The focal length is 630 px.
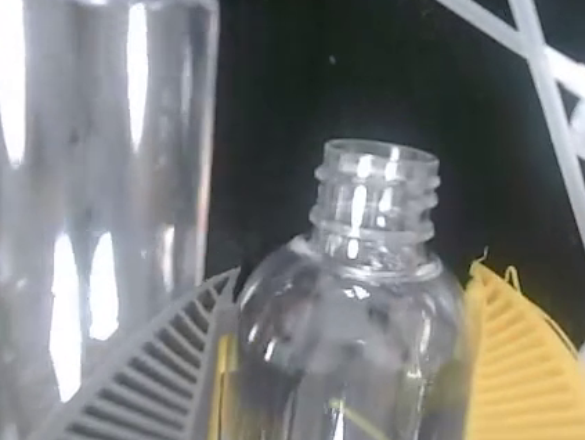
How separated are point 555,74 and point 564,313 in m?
0.061

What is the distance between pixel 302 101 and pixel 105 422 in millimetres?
75

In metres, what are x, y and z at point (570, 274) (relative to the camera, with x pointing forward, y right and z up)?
(0.150, 0.068, -0.013)

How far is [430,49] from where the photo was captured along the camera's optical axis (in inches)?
5.24

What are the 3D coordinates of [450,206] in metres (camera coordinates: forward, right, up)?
(0.146, 0.037, 0.003)

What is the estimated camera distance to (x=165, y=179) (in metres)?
0.145

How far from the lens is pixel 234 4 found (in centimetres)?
13.3

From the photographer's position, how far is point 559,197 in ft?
0.470

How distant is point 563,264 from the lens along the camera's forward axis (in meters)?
0.150

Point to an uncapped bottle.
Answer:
(351,347)

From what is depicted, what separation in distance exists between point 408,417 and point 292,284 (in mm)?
35

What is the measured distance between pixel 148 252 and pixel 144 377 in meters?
0.036

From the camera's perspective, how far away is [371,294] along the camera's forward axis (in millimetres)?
127

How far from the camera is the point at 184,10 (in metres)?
0.133

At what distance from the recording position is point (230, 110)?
140 mm
